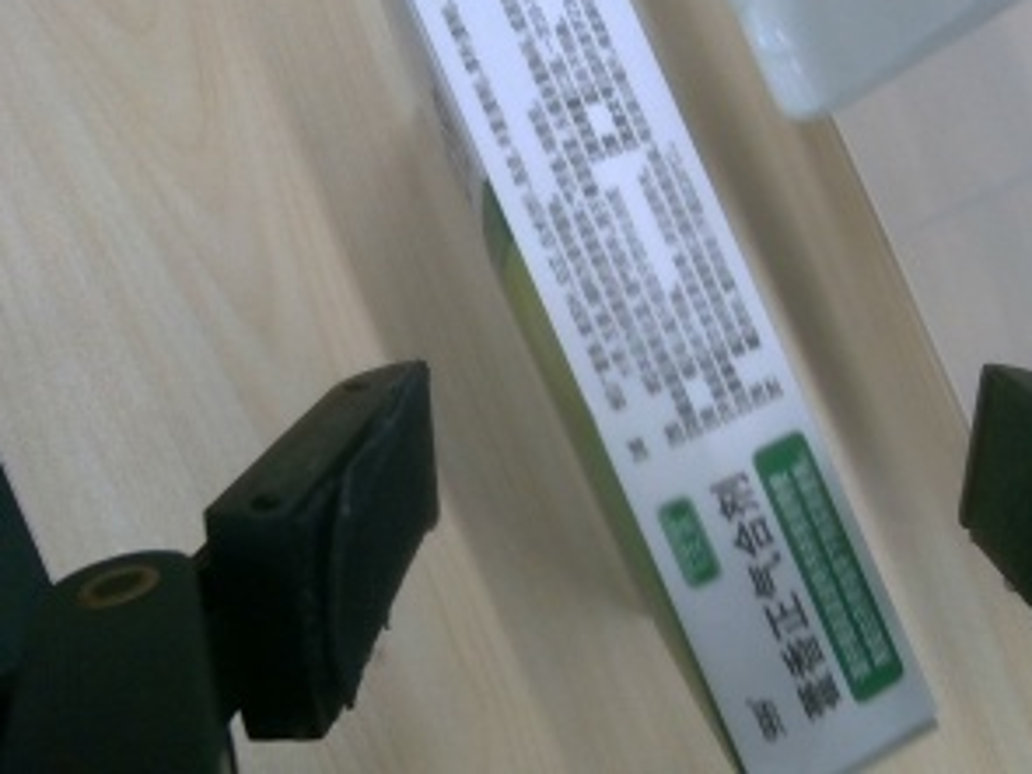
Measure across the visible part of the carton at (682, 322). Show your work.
Real size ~ 2.5 cm
Edge pixels: (574, 370), (757, 290)
Size in the image = sqrt((757 - 574)**2 + (370 - 290)**2) = 200 px
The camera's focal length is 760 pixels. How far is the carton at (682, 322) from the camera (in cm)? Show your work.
Depth = focal length * real size / size in the image = 760 * 2.5 / 200 = 9.5 cm
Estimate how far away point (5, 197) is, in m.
0.172
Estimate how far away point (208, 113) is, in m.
0.181
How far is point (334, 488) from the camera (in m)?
0.071
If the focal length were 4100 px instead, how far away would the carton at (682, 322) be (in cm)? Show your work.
Depth = focal length * real size / size in the image = 4100 * 2.5 / 200 = 51.2 cm
